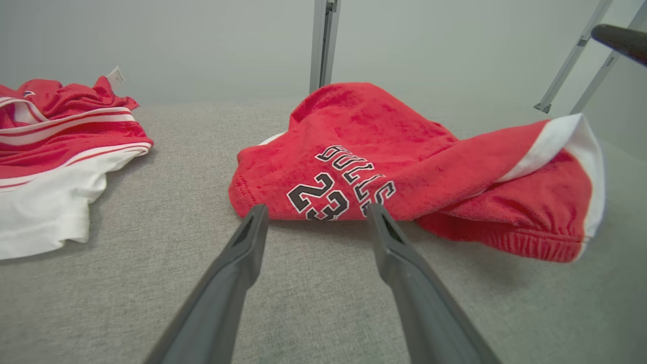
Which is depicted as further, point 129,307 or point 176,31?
point 176,31

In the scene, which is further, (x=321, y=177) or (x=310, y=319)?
(x=321, y=177)

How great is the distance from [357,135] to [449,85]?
829mm

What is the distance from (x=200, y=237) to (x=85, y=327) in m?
0.074

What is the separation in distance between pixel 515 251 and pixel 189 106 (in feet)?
1.322

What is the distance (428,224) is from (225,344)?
0.167m

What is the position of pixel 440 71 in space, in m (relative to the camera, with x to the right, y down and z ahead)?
(0.381, -0.400, 0.795)

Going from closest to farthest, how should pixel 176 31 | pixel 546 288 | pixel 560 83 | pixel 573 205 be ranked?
pixel 573 205
pixel 546 288
pixel 176 31
pixel 560 83

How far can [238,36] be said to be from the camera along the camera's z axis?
1.864 feet

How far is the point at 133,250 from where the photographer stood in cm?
15.8

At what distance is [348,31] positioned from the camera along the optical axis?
2.113ft

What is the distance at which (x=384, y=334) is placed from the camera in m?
0.143

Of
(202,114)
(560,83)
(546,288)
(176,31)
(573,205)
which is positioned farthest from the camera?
(560,83)

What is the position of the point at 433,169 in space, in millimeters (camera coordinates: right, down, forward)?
(69, -15, 154)

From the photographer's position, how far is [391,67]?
2.439 feet

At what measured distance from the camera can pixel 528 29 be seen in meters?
0.781

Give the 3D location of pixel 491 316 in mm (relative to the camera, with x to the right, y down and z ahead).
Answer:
(109, 80, 157)

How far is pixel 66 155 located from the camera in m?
0.205

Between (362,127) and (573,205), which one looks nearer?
(573,205)

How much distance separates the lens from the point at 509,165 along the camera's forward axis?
0.143m

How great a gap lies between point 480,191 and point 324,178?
0.317ft

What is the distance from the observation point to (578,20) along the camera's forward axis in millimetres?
808

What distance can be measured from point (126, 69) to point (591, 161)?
76.9cm
